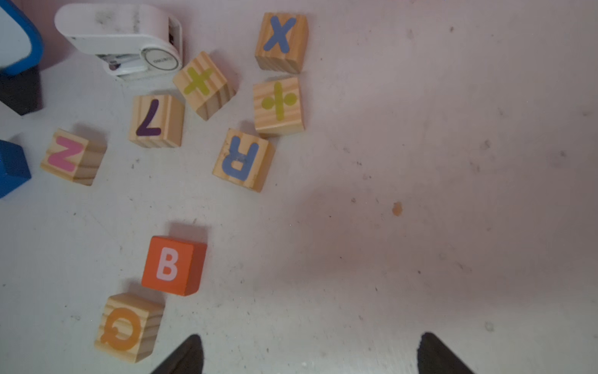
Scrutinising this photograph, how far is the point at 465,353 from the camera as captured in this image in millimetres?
133

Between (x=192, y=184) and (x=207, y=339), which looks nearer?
(x=207, y=339)

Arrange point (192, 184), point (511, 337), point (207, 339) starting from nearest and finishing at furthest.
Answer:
point (511, 337), point (207, 339), point (192, 184)

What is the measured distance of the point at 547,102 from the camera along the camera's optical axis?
15.0 centimetres

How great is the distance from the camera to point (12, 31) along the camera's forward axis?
0.192 m

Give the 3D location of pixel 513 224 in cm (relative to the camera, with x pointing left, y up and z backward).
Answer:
(-12.5, -2.0, -14.1)

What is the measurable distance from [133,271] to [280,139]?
0.132 meters

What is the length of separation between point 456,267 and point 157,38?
0.756 feet

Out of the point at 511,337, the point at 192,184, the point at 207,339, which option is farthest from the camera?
the point at 192,184

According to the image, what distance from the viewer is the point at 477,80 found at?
160mm

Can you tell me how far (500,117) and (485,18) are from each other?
64mm

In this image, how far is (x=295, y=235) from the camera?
0.165m

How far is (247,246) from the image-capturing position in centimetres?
16.9

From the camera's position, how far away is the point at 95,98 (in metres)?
0.216

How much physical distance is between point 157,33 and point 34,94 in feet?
0.418

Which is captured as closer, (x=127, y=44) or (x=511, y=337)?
(x=511, y=337)

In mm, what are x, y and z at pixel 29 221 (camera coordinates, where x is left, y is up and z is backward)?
(204, -25, -206)

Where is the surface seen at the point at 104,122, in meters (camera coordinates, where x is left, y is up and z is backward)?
(0.149, 0.046, -0.210)

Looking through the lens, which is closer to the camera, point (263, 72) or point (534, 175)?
point (534, 175)

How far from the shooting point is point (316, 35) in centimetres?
18.8

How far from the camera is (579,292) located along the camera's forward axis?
0.421 ft

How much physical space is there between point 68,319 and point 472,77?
12.31 inches

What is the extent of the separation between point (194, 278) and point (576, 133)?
0.246 m
